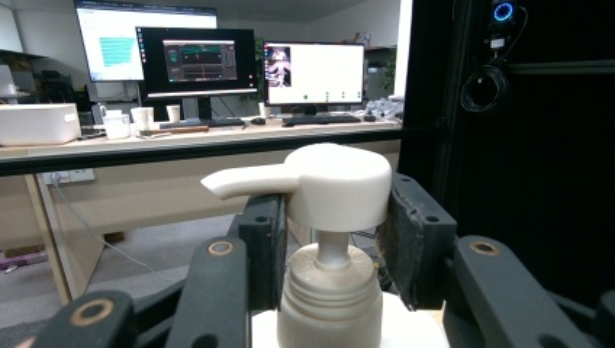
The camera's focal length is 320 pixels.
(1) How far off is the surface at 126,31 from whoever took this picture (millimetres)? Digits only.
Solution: 3566
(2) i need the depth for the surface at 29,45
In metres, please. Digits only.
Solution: 4.726
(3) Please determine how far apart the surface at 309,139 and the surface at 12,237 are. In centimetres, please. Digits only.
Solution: 127.8
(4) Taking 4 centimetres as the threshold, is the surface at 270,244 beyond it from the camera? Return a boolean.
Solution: true
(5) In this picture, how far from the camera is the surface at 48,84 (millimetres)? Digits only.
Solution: 4966
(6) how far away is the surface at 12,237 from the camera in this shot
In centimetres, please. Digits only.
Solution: 127.5
